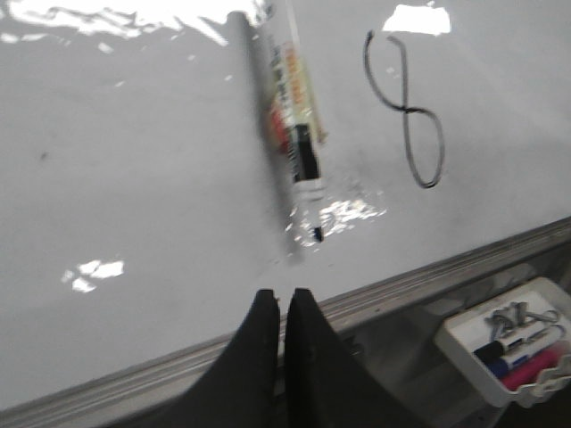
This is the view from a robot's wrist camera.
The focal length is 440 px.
How far off is pixel (335, 388) from pixel (254, 142)?
(A) 16.8 cm
(B) 32.4 cm
(A) 16.8 cm
Would pixel (231, 323) be more than 50 cm from the camera in this shot?
(A) Yes
(B) No
(B) No
What is the depth value of pixel (357, 273)?
(A) 37.1 cm
(B) 25.3 cm
(B) 25.3 cm
How far from the camera would you say pixel (417, 58) is?
(A) 48.6 cm
(B) 18.9 cm
(C) 30.3 cm
(D) 77.9 cm
(C) 30.3 cm
What's the depth of pixel (335, 388) in this frame?
(A) 33.6 cm
(B) 7.2 cm
(C) 3.3 cm
(D) 15.5 cm
(B) 7.2 cm
dist pixel (231, 323) to pixel (537, 333)?
(A) 28.4 cm
(B) 42.4 cm
(B) 42.4 cm
